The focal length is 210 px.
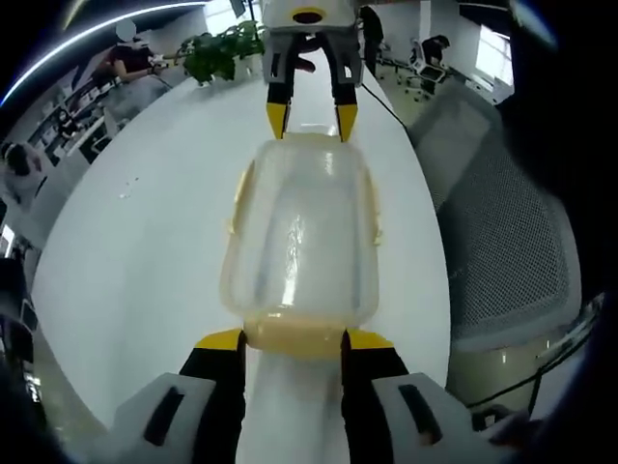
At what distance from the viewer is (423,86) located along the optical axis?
219.5 centimetres

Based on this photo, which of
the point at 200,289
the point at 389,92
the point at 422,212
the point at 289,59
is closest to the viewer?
the point at 289,59

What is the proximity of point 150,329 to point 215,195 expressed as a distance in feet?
0.712

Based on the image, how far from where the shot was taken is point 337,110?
0.173m

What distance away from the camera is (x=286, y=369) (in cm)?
16.7

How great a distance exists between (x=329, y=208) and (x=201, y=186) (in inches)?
9.21

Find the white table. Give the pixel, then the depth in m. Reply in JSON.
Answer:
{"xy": [135, 251], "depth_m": 0.249}

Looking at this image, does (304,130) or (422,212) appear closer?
(422,212)

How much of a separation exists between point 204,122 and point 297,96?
0.266 metres

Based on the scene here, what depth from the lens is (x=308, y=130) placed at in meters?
0.369

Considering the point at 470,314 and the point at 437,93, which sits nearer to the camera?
the point at 470,314

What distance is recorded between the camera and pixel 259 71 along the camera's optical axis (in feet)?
1.983

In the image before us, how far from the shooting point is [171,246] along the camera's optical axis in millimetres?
248

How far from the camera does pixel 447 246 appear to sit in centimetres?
24.0

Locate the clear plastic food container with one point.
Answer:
(299, 232)

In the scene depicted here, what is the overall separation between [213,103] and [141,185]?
0.366m

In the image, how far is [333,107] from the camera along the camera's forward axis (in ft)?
1.391

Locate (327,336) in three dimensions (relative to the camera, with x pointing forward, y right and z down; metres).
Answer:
(0.110, 0.014, 0.060)

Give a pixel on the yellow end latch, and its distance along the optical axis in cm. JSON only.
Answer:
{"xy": [293, 335], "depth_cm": 11.0}

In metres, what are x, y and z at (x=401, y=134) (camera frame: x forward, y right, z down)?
(0.358, 0.205, -0.208)
